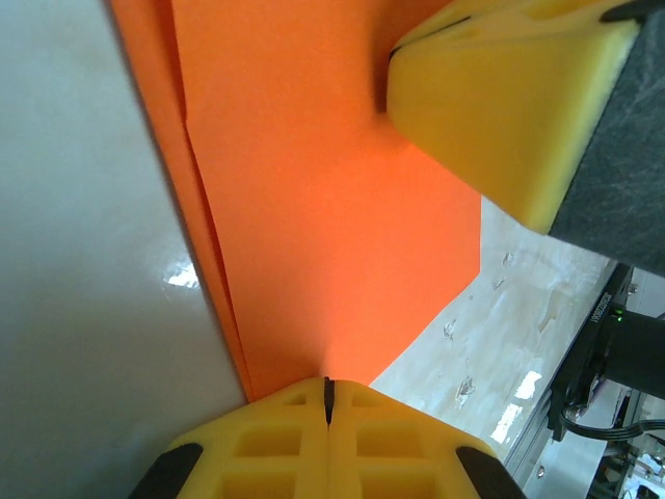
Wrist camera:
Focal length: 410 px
the surface at [161, 466] → the surface at [33, 400] length (cm): 1.9
dist the surface at [348, 340] to the surface at [481, 93] (cm): 6.0
closest to lens, the surface at [345, 143] or the surface at [161, 466]: surface at [161, 466]
